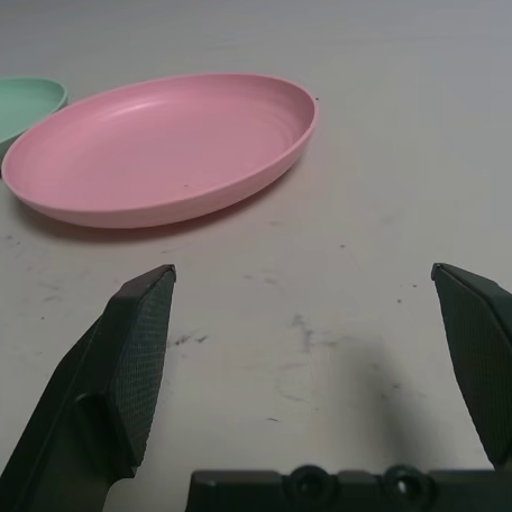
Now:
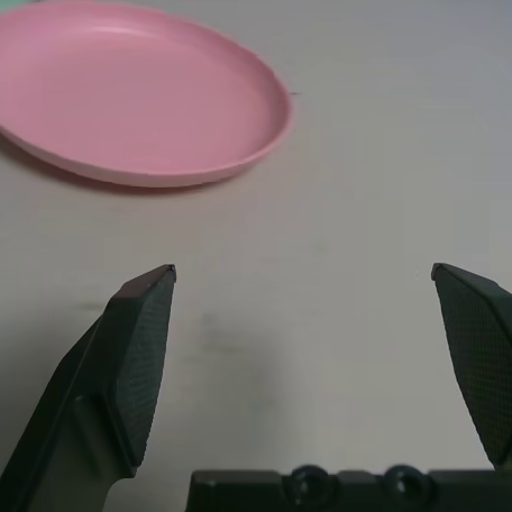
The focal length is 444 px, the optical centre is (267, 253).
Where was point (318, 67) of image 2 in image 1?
[332, 73]
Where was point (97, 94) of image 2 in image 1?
[129, 162]
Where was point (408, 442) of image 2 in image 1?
out of view
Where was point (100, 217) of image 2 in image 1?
[154, 261]
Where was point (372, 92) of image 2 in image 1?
[394, 73]
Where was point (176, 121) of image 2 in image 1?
[207, 159]
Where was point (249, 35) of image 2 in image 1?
[258, 72]
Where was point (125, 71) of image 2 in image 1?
[150, 136]
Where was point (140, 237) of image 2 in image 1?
[197, 267]
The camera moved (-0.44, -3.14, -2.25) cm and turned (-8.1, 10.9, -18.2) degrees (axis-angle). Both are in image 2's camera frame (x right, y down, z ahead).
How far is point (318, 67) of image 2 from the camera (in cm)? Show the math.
In image 1: (332, 73)
Lens distortion: small
Corrected for the turn = (332, 73) rotated by (8.1, -10.9, 18.2) degrees = (315, 19)
Disparity in y = 19 - 67 = -48 px
Pixels from centre = 19 - 253 = -234 px
Depth = (focal length * move down - pixels from centre * move ahead) / disparity = (444 * (-3.14) - (-234) * (-2.25)) / (-48) = (-1394.16 - 526.5) / (-48) = -1920.66 / (-48) = 40.0 cm
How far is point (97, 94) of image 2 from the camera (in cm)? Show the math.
In image 1: (129, 162)
Lens distortion: small
Corrected for the turn = (129, 162) rotated by (8.1, -10.9, 18.2) degrees = (73, 26)
Disparity in y = 26 - 94 = -68 px
Pixels from centre = 26 - 253 = -227 px
Depth = (focal length * move down - pixels from centre * move ahead) / disparity = (444 * (-3.14) - (-227) * (-2.25)) / (-68) = (-1394.16 - 510.75) / (-68) = -1904.91 / (-68) = 28.0 cm
